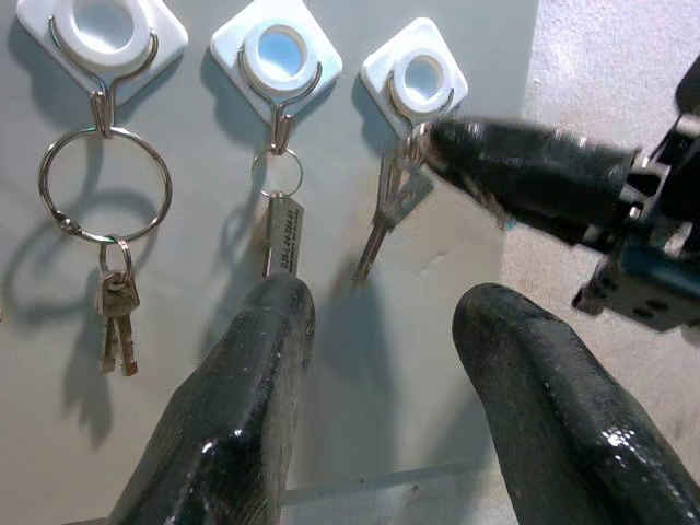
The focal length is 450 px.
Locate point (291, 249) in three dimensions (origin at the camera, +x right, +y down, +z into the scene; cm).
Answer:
(-2.5, -0.5, 17.9)

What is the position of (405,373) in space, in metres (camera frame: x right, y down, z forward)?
(0.025, 0.055, 0.217)

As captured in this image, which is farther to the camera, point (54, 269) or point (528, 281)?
point (528, 281)

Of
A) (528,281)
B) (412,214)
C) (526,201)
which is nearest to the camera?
(526,201)

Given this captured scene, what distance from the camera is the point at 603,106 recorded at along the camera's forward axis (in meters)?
0.235

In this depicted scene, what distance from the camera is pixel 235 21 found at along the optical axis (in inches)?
6.20

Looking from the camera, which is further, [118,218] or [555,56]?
[555,56]

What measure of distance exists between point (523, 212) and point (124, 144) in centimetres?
13.9

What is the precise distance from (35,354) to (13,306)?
0.019 meters

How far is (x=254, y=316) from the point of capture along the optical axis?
78 mm

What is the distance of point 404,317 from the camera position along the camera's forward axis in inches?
8.27

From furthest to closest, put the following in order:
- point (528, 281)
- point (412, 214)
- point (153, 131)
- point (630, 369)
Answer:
point (630, 369) > point (528, 281) > point (412, 214) > point (153, 131)

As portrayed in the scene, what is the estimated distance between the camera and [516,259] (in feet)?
0.753

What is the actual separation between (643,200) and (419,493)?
0.619 feet

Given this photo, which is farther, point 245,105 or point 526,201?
point 245,105

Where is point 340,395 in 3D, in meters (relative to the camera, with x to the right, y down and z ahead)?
(-0.006, 0.063, 0.207)

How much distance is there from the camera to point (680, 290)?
0.398ft

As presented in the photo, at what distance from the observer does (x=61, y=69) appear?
0.145 meters

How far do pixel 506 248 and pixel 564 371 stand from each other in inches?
6.66

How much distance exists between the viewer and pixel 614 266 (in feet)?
0.425

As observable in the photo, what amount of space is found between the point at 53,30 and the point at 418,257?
0.158 meters

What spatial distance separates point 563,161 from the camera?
0.129 metres

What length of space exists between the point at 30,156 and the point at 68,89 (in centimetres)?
2.6
